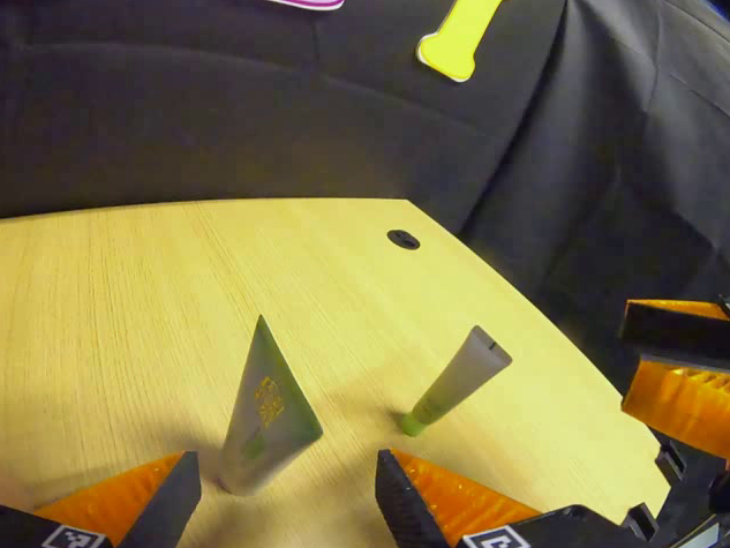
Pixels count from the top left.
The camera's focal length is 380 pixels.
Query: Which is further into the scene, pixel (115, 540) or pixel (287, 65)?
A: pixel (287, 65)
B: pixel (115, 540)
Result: A
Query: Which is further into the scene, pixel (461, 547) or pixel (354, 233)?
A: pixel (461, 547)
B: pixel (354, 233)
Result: B
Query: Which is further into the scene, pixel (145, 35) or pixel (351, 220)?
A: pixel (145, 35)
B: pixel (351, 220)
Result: B
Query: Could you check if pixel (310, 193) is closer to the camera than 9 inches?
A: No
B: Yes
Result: A
